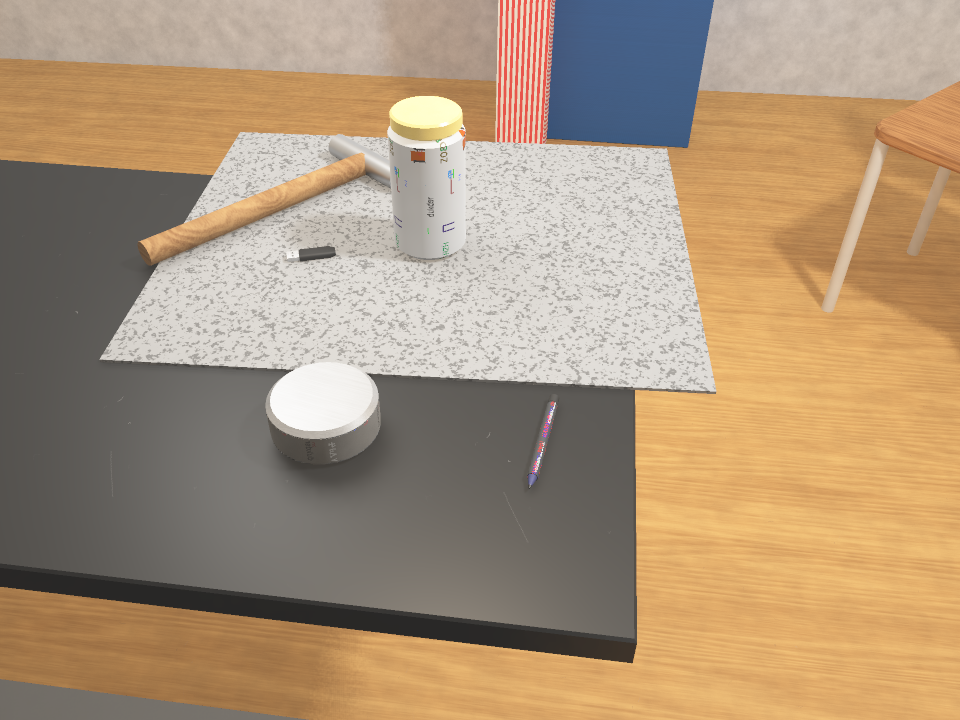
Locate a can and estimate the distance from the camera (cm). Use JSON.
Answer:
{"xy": [323, 413], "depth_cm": 64.6}

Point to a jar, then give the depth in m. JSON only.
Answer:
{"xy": [428, 176], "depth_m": 0.793}

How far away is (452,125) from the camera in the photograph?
775mm

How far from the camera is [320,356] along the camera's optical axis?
745 millimetres

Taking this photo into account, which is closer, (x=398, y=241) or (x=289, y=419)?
(x=289, y=419)

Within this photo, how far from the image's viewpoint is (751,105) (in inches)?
114.89

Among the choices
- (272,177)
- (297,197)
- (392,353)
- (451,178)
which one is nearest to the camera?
(392,353)

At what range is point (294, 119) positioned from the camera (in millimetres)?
2809

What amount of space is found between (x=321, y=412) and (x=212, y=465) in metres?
0.092

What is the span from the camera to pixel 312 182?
36.65 inches

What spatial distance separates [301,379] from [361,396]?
0.052m

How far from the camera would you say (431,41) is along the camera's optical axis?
298.7cm

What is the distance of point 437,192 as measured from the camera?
805mm

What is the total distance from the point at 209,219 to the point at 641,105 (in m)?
1.995

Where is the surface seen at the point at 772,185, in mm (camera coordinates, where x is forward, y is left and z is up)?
(2506, -839, 501)

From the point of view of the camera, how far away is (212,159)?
259.8 cm

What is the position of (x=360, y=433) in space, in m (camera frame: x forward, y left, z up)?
(0.647, 0.089, -0.054)

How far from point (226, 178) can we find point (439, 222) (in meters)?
0.299

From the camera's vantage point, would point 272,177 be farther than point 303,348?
Yes
